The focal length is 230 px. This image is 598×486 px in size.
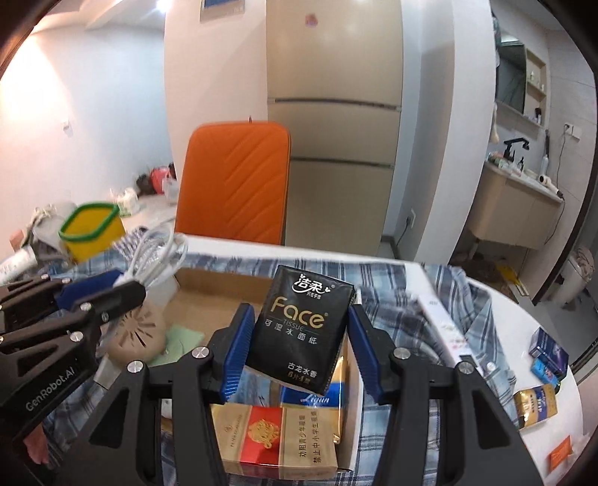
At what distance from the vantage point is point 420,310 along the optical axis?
245 millimetres

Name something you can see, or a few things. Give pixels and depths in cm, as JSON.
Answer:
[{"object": "pale green cloth", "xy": [183, 338], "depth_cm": 19.8}, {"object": "black tissue pack", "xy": [299, 329], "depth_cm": 11.2}]

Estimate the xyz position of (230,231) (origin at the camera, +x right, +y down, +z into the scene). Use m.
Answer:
(-0.180, -0.048, 0.587)

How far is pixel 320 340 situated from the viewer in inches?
4.28

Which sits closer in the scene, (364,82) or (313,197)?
(364,82)

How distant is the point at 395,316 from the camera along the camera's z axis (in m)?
0.249

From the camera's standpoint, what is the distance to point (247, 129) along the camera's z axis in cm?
47.0

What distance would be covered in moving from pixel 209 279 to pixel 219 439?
194 millimetres

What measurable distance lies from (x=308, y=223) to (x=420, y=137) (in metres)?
0.851

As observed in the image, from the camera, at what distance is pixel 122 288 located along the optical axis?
0.390 ft

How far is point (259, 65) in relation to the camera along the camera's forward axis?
1.036m

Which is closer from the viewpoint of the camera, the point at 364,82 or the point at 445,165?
the point at 364,82

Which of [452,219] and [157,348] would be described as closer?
[157,348]

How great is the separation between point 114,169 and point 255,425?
3058 mm

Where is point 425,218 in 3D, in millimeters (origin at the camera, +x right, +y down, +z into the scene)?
(656, -165, 1054)

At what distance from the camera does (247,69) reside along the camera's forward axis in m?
1.053

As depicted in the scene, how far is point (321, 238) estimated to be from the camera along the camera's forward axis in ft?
3.620

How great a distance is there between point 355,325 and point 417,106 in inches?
58.70
